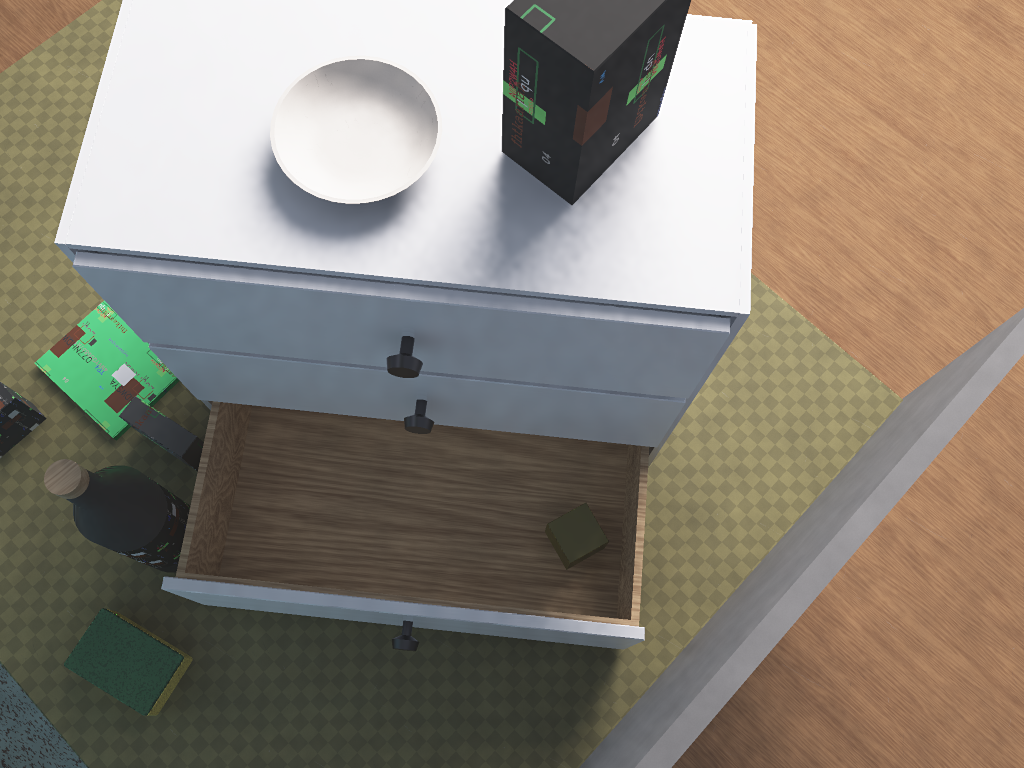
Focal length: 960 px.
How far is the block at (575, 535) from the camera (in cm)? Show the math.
Actual size ≈ 5.5 cm
Endpoints: (554, 548), (598, 523)
Size in pixels = √((598 - 554)² + (548 - 523)²) = 51 px
Distance = focal length × actual size / size in pixels = 960 × 5.5 / 51 = 103.5 cm
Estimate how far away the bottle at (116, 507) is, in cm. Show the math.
Actual size ≈ 7.5 cm
Endpoints: (101, 545), (133, 468)
Size in pixels = √((133 - 101)² + (545 - 468)²) = 83 px
Distance = focal length × actual size / size in pixels = 960 × 7.5 / 83 = 86.7 cm
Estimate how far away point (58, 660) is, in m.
1.032
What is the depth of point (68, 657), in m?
0.997
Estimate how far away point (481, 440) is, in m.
1.110
